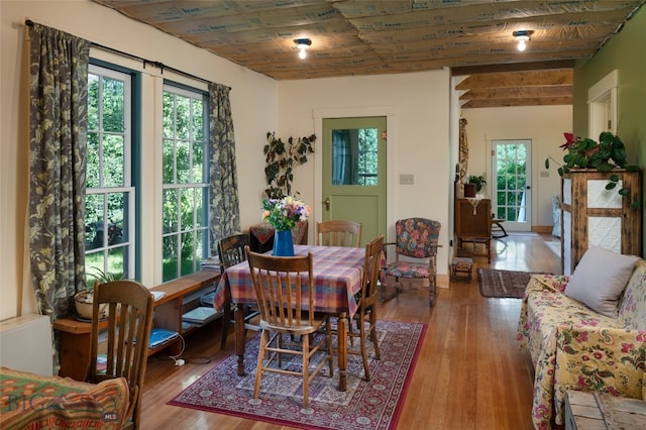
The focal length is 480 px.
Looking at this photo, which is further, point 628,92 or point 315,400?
point 628,92

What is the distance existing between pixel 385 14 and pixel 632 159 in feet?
7.49

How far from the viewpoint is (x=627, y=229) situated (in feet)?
12.1

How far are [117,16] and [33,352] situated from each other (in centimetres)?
236

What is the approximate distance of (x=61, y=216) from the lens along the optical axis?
2.95m

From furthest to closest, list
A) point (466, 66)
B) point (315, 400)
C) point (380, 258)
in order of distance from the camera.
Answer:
1. point (466, 66)
2. point (380, 258)
3. point (315, 400)

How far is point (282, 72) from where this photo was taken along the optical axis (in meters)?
5.69

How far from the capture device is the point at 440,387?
10.1ft

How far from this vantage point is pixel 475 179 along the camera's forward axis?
10094mm

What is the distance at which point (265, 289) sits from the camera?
2941 millimetres

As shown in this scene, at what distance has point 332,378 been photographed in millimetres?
3195

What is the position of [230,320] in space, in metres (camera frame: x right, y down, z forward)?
(-0.77, 0.88, 3.99)

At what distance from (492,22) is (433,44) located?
749 mm

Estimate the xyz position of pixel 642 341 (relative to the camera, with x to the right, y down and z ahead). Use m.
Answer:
(1.49, 0.59, 2.23)

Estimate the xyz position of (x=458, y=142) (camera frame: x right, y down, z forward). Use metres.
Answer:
(2.43, -1.29, 8.58)

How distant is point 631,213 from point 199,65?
3896 millimetres

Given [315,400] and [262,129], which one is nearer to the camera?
[315,400]

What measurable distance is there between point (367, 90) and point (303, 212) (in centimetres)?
307

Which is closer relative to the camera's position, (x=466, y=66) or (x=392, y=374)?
(x=392, y=374)

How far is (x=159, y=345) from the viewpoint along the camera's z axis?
11.1 ft

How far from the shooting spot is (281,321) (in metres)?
2.85

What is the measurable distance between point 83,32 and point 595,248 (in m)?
3.86

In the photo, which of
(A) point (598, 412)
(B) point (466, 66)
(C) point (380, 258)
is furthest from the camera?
(B) point (466, 66)
